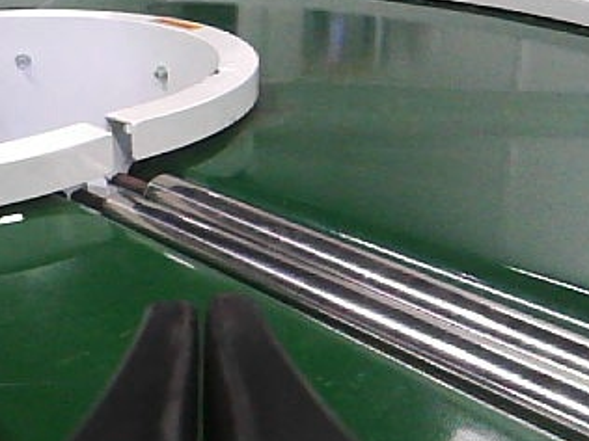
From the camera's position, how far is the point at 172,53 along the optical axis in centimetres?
104.8

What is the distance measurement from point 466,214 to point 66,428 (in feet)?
1.14

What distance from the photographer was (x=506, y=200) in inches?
27.37

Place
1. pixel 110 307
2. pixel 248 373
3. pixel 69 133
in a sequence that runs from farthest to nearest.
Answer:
pixel 69 133, pixel 110 307, pixel 248 373

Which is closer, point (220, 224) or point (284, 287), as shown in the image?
point (284, 287)

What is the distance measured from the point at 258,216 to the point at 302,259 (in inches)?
2.96

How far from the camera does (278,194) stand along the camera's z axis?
0.70 metres

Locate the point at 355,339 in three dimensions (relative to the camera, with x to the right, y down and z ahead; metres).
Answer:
(0.032, 0.063, 0.504)

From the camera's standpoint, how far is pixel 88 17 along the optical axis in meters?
1.11

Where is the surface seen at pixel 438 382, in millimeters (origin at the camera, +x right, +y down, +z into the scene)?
(69, 78, 470)

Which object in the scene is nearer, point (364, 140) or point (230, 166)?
point (230, 166)

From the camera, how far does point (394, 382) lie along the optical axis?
0.47 metres

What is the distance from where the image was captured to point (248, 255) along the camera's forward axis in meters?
0.59

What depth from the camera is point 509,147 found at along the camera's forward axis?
0.80m

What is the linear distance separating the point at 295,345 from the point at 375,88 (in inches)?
20.93

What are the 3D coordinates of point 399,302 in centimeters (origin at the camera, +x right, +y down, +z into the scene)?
(5.9, 4.6, 54.3)

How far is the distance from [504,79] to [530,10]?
383 millimetres

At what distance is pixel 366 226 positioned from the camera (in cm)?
64.8

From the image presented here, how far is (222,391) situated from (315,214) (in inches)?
22.26

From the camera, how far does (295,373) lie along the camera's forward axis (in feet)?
0.35

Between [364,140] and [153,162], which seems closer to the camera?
[153,162]

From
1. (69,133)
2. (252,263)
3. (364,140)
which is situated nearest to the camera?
(252,263)
